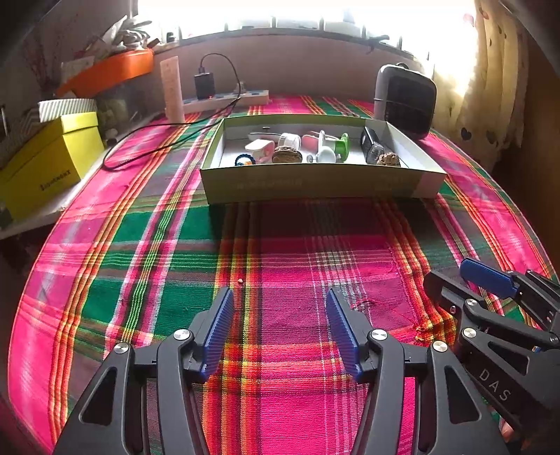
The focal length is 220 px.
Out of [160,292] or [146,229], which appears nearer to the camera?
[160,292]

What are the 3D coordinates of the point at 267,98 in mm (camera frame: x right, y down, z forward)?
(-27, -313, 412)

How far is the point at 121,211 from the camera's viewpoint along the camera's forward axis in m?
0.181

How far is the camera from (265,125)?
0.880 ft

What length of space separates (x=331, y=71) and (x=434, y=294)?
2.144ft

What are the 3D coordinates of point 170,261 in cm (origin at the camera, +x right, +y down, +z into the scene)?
(-8.0, 1.7, 14.3)

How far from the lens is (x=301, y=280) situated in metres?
0.134

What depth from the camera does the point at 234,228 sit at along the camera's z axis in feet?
0.540

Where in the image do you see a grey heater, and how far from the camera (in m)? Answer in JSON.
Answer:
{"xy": [406, 102], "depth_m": 0.267}

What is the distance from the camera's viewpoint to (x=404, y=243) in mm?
154

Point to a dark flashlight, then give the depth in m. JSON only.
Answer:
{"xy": [371, 145], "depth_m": 0.219}

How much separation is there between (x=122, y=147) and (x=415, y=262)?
47.8 cm

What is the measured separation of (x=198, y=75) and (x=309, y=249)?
48.9 centimetres

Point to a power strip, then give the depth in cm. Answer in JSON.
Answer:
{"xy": [228, 100], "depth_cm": 40.4}

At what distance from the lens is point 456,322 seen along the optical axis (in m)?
0.104

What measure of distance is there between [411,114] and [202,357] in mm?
423

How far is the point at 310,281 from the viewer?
0.134 metres

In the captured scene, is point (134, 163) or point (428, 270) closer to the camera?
point (428, 270)

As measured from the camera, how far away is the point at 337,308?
0.094 m

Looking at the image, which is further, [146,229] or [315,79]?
[315,79]
